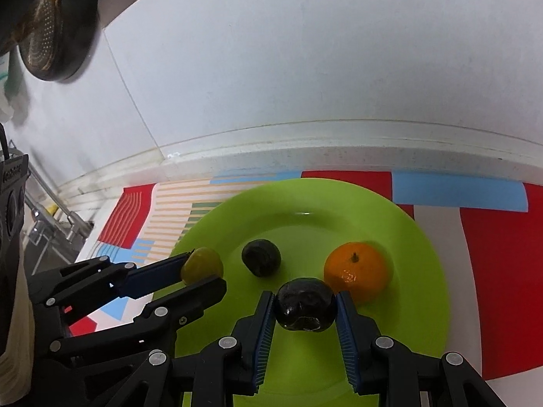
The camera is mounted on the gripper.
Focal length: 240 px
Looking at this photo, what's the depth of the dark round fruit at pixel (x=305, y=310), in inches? 4.2 in
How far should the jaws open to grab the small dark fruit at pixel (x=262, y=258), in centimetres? 3.0 cm
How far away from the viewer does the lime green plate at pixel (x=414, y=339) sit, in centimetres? 12.3 cm
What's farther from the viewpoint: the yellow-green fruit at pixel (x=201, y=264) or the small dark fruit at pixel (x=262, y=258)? the small dark fruit
